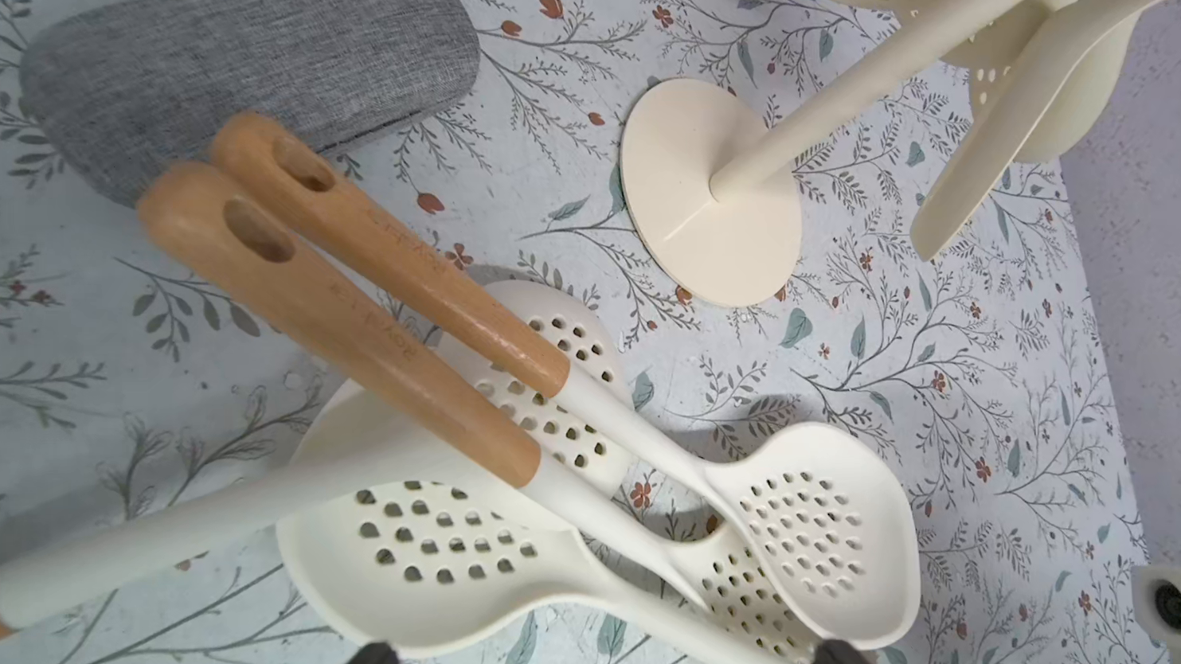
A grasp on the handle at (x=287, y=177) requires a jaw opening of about 0.7 inches.
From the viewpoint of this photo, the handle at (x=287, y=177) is 5.5 inches away.
